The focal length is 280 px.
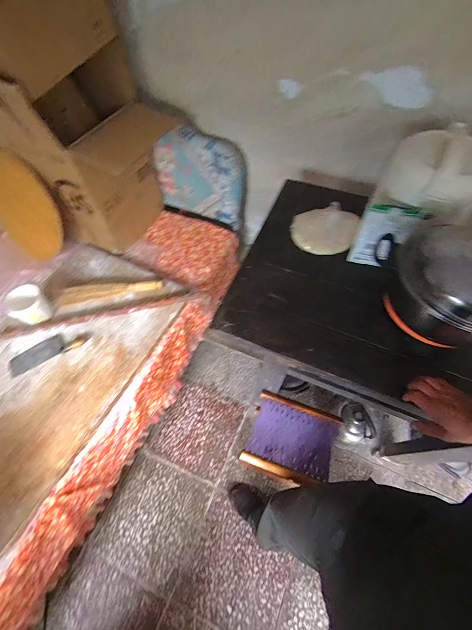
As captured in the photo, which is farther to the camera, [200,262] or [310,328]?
[200,262]

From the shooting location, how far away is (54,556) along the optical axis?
37.53 inches

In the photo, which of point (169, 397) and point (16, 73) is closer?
point (16, 73)

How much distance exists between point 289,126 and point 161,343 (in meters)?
1.09

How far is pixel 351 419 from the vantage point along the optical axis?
126.8cm

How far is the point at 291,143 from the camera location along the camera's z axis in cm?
126.8

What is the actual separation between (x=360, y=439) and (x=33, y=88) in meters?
1.74

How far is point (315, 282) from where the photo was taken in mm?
851

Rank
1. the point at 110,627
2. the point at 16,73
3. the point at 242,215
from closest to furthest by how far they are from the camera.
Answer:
the point at 16,73 < the point at 110,627 < the point at 242,215

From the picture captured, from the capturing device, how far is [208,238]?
147.5 cm

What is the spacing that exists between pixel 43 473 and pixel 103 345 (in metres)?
0.45

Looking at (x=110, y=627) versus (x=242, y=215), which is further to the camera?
(x=242, y=215)

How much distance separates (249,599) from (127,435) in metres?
0.80

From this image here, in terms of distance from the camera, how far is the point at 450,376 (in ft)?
2.26

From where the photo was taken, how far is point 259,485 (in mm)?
1287

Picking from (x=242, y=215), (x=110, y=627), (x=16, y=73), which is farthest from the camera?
(x=242, y=215)

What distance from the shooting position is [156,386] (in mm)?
1172

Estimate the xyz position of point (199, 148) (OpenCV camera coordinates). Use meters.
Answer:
(-0.161, -0.740, 1.236)

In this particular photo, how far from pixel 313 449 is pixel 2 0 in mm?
1570

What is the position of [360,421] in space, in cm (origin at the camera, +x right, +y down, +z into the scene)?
(55.9, 48.1, 125.2)

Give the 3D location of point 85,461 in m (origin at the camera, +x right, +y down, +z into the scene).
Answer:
(-0.514, 0.499, 0.948)

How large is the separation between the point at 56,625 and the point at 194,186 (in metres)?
1.90

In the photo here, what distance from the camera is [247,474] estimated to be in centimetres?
131.7
